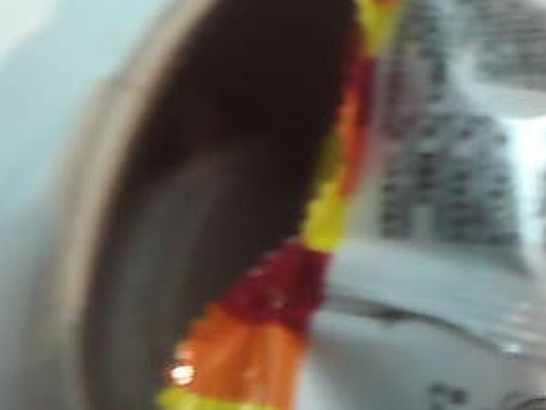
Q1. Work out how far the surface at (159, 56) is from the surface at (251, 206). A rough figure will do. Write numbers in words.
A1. six centimetres

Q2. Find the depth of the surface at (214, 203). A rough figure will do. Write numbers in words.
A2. twenty centimetres

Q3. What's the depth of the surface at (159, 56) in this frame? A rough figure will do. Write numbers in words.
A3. fourteen centimetres

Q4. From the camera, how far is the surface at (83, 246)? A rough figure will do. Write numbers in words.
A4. thirteen centimetres

